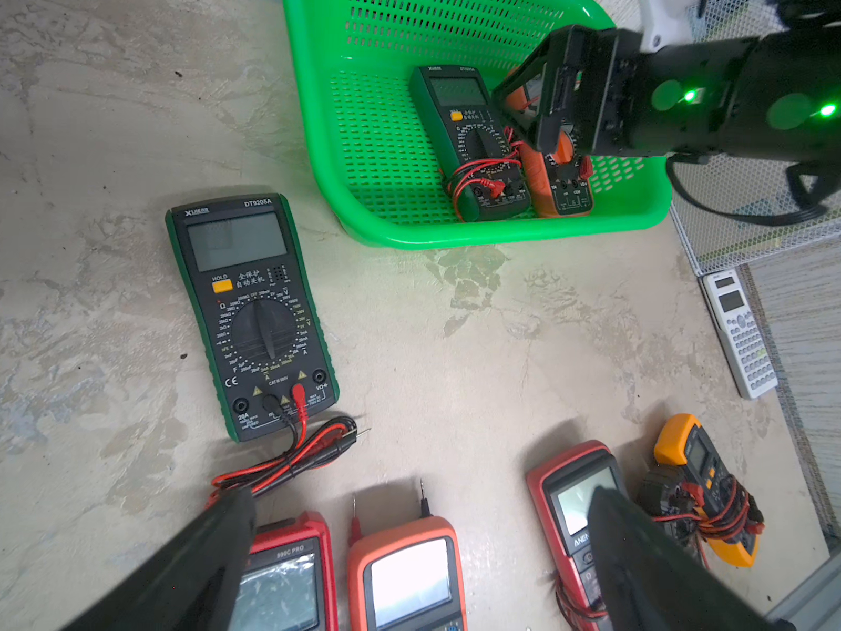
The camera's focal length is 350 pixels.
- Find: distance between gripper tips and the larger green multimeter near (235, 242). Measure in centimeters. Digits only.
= 24.3
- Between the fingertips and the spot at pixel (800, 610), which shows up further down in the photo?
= the spot at pixel (800, 610)
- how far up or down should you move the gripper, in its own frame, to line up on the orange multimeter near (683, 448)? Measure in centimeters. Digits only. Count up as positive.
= -20.8
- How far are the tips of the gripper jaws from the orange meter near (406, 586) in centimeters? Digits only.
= 19.3
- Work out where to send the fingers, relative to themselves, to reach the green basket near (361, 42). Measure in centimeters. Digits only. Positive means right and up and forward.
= (-5.9, +14.6, +34.8)
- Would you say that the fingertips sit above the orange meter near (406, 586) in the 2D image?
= yes
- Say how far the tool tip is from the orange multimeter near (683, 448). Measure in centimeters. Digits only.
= 40.5
